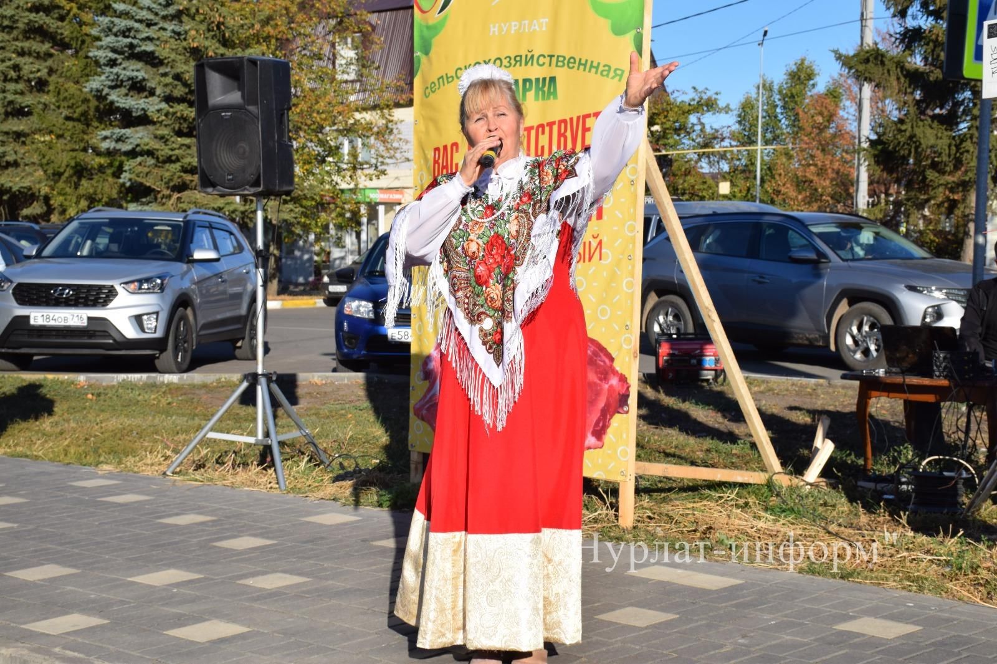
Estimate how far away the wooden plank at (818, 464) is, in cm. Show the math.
Endpoints: (831, 440), (806, 482)
Actual size ≈ 28.5 cm
Size in pixels = √((831 - 806)² + (482 - 440)²) = 49 px
Focal length ≈ 1200 px
Distance from the camera = focal length × actual size / size in pixels = 1200 × 28.5 / 49 = 698.0 cm
